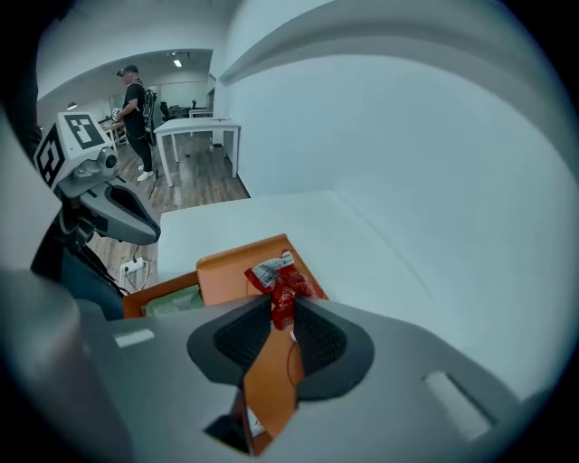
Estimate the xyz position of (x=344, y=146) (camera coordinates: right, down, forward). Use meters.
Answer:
(0.232, -0.325, 0.474)

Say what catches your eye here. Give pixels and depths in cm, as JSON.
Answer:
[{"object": "red packet", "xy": [276, 280], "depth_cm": 11.3}]

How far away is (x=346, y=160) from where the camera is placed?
485mm

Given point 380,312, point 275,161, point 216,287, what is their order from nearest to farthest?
point 216,287, point 380,312, point 275,161

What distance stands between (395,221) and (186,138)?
16.086ft

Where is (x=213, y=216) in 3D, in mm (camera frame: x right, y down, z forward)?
(-177, -29, 311)

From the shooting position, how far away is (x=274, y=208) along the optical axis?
1.266ft

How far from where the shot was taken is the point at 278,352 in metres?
0.114

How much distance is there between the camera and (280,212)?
1.241ft

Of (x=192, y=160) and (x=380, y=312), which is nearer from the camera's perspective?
(x=380, y=312)

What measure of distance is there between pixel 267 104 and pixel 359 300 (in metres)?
1.326

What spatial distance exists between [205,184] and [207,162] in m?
0.823

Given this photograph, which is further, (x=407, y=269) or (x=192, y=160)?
(x=192, y=160)

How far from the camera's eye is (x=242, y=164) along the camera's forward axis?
162.5 centimetres

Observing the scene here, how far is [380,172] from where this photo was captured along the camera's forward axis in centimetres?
38.5

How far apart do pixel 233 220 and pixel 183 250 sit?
0.132 metres

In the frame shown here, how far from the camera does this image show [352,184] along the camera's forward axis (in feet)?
1.603

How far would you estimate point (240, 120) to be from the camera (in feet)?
4.757
